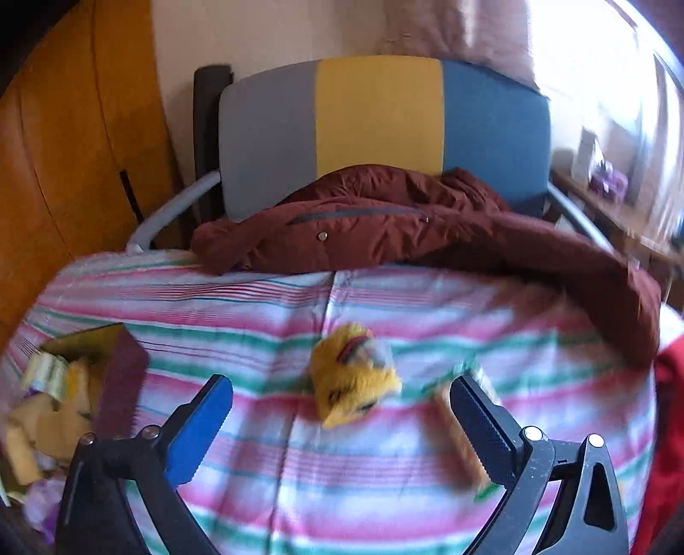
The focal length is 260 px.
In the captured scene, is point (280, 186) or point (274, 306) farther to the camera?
point (280, 186)

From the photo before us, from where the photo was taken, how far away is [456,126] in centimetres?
57.1

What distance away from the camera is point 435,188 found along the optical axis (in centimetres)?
37.3

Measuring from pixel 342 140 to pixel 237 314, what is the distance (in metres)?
0.634

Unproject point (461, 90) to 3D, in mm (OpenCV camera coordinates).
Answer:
(343, -595, 512)

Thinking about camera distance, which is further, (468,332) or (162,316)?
(162,316)

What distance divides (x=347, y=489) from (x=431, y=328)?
16.5 centimetres

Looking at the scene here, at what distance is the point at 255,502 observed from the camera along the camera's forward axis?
0.137 meters

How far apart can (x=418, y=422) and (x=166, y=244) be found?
53.13 inches

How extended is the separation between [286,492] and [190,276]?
30.6cm

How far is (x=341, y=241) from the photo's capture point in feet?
0.921

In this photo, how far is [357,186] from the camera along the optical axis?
36.1 centimetres

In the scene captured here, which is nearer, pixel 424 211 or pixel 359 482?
pixel 359 482

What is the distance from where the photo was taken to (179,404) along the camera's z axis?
0.194 m

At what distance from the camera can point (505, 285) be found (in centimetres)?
28.1

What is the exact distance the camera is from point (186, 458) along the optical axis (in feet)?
0.211

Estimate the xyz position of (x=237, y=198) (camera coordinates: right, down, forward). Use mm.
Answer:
(-369, -363, 844)

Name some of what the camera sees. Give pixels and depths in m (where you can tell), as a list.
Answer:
- snack bar packet (454, 428)
- red cloth (669, 427)
- maroon jacket (428, 226): 0.284 m
- storage box (124, 367): 0.184 m
